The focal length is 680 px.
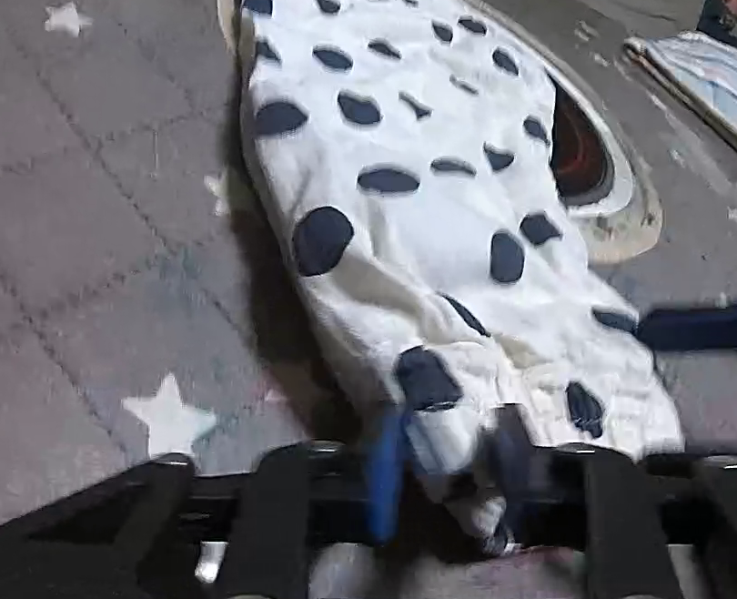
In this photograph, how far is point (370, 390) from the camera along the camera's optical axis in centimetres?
17.2

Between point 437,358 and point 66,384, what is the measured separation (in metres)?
0.094

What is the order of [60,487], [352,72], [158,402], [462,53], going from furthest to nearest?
[462,53], [352,72], [158,402], [60,487]

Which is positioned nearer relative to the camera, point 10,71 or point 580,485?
point 580,485

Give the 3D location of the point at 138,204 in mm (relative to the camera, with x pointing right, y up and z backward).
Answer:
(-74, 29, -206)

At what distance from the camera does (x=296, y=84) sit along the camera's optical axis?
25.4cm

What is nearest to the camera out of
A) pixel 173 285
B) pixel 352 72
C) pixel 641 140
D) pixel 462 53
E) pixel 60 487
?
pixel 60 487

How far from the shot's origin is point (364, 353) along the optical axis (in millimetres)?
173

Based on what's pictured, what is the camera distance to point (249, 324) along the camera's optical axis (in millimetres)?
197

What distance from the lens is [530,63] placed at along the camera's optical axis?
1.326 feet

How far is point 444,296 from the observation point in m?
0.182

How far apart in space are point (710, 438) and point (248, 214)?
0.703 ft

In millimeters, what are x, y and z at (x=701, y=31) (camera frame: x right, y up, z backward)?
(1282, 1038, -2253)

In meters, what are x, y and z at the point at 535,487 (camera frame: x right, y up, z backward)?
(0.026, -0.031, -0.104)

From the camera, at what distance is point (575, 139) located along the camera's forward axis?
0.419 meters

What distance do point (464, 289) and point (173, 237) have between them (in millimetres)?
91

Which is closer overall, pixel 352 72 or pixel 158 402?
pixel 158 402

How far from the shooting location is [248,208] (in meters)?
0.229

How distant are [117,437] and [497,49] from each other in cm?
34.0

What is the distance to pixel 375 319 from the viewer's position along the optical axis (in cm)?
17.9

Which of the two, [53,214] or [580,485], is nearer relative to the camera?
[580,485]

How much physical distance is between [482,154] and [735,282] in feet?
0.683

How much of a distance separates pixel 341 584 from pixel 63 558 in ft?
0.334
